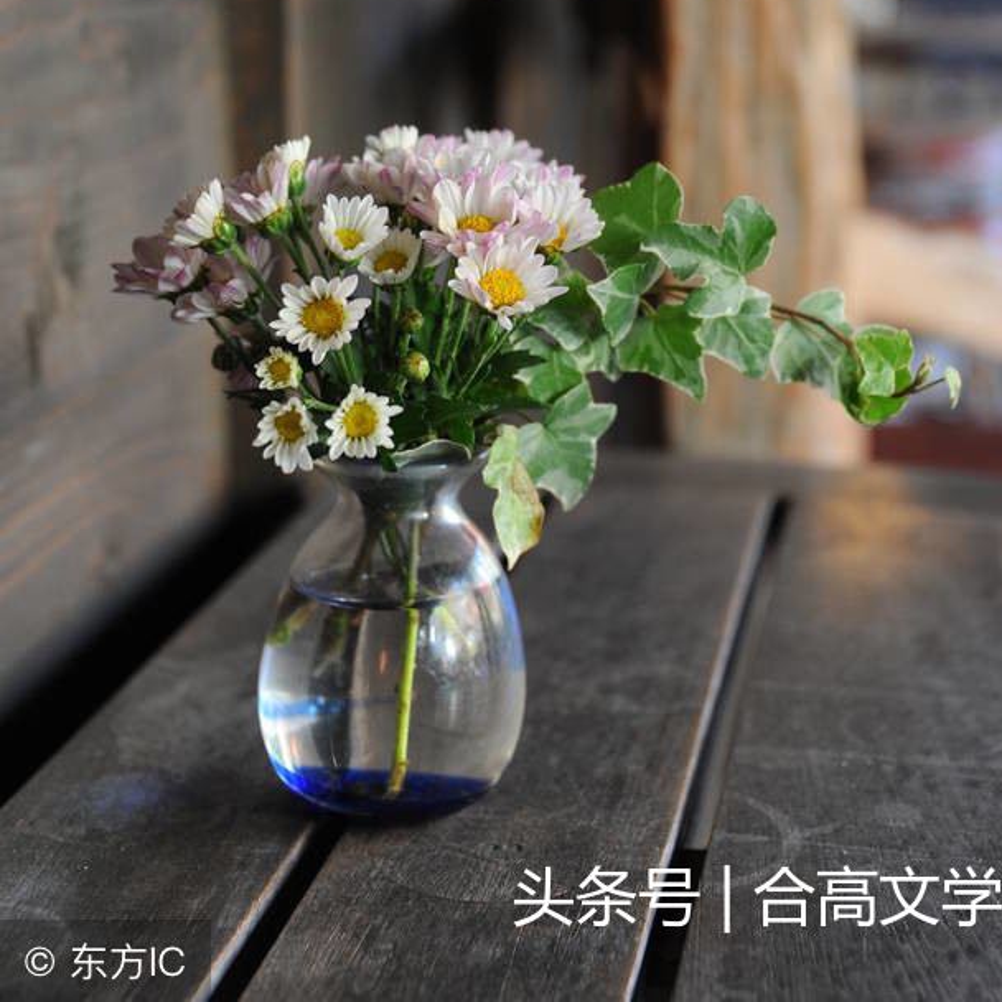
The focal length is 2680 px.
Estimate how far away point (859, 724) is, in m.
0.837
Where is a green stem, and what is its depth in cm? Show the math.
Pixel: (406, 666)
Edge pixels: (396, 795), (417, 518)
Apparent size = √((417 - 396)² + (795 - 518)²) = 278 px
Real size ≈ 7.8 cm
Depth = focal length · real size / apparent size = 2680 · 7.8 / 278 = 75.2 cm
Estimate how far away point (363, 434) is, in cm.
69.5
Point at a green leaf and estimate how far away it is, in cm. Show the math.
Pixel: (513, 496)
Edge pixels: (503, 427), (518, 559)
Apparent size = √((518 - 503)² + (559 - 427)²) = 133 px
Real size ≈ 3.5 cm
Depth = focal length · real size / apparent size = 2680 · 3.5 / 133 = 70.5 cm
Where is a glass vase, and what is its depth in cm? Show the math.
Pixel: (393, 650)
Edge pixels: (383, 811), (409, 465)
Apparent size = √((409 - 383)² + (811 - 465)²) = 347 px
Real size ≈ 9.7 cm
Depth = focal length · real size / apparent size = 2680 · 9.7 / 347 = 74.9 cm
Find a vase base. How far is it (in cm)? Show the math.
Pixel: (376, 793)
Edge pixels: (279, 778), (488, 790)
Apparent size = √((488 - 279)² + (790 - 778)²) = 209 px
Real size ≈ 5.9 cm
Depth = focal length · real size / apparent size = 2680 · 5.9 / 209 = 75.7 cm
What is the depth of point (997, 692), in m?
0.861
